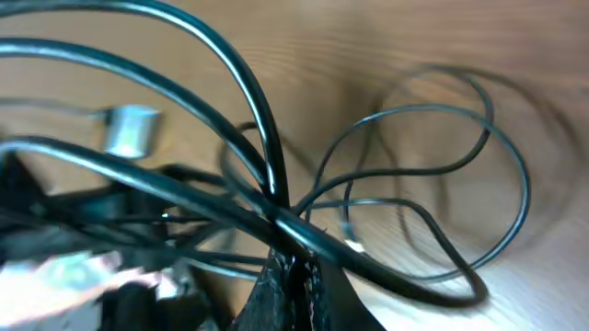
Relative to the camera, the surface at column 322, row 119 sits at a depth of 401 millimeters.
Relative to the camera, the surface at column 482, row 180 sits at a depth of 237 millimeters.
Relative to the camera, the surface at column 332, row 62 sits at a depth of 409 millimeters.
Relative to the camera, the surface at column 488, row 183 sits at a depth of 233 millimeters.
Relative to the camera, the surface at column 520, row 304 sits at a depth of 203 millimeters.
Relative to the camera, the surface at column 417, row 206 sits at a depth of 274 millimeters.
